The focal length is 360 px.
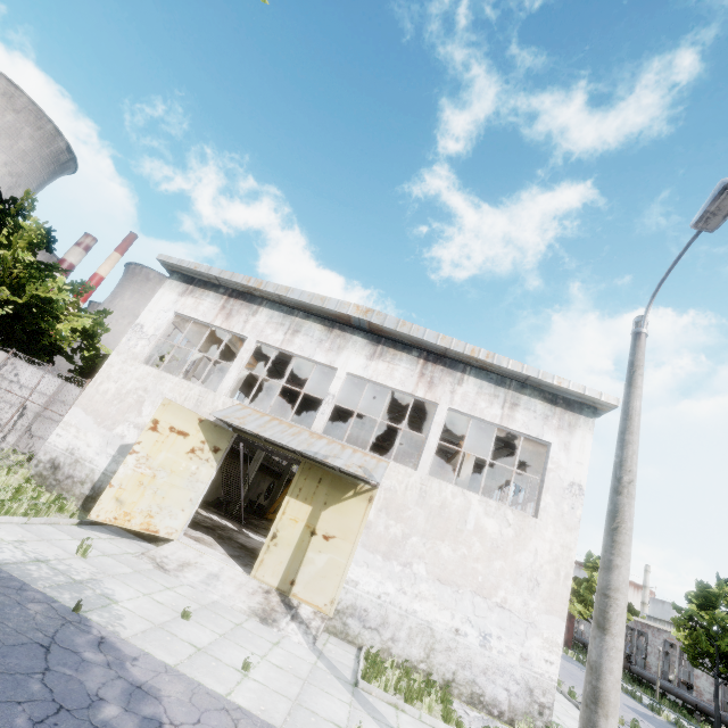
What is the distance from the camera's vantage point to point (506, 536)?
1165cm

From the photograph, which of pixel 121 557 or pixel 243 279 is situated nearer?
pixel 121 557

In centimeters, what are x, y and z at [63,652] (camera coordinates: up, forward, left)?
(-416, 525, 434)

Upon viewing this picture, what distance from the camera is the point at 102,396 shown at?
14.3m

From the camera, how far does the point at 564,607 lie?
10.8m

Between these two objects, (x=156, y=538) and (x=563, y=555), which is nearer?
(x=563, y=555)

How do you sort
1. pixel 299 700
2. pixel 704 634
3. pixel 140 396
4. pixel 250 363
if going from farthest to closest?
pixel 704 634 > pixel 250 363 > pixel 140 396 > pixel 299 700

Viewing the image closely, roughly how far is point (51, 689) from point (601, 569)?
7.81 meters

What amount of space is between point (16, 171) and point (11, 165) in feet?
3.57

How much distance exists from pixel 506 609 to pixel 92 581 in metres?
10.8

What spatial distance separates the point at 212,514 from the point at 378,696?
15.7m

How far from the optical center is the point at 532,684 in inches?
397

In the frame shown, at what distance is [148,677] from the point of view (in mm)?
5500

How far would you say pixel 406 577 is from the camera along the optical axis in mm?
11305

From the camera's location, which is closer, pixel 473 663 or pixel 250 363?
pixel 473 663

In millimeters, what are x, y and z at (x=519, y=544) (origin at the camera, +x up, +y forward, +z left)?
(-5715, 11539, -4922)

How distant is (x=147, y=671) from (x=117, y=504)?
6.52 m

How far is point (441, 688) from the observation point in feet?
33.3

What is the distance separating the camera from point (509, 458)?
69.8 ft

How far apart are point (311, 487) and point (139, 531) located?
5.88 m

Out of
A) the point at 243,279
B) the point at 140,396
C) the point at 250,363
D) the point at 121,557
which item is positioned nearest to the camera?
the point at 121,557

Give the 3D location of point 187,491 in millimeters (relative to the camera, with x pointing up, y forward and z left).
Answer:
(-4301, 12234, 5945)

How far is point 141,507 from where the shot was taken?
36.9ft
